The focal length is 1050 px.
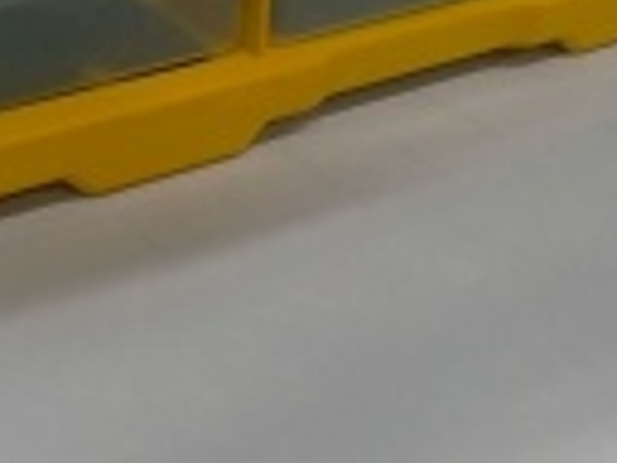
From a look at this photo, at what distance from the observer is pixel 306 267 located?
26.2cm

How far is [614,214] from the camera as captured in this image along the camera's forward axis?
0.976 feet

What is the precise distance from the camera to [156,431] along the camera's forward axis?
208 mm

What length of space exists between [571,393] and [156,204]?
0.12 meters

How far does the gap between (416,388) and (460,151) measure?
0.357ft

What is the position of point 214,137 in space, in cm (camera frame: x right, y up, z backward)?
(-2.7, 2.6, -29.3)

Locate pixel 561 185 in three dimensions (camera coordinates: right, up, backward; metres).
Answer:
(0.069, 0.013, -0.308)

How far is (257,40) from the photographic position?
300 millimetres

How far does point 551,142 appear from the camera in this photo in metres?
0.33

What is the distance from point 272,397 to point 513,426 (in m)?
0.05

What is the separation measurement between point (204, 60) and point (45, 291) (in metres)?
0.09

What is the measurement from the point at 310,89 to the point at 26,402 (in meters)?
0.14

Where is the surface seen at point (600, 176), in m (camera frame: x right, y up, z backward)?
(0.081, 0.016, -0.316)

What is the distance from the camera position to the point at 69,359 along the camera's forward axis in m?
0.22

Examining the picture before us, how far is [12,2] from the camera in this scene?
24.9 centimetres

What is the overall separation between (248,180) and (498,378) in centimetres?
9.5

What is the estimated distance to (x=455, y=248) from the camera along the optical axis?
27.6cm

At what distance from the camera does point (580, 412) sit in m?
0.23
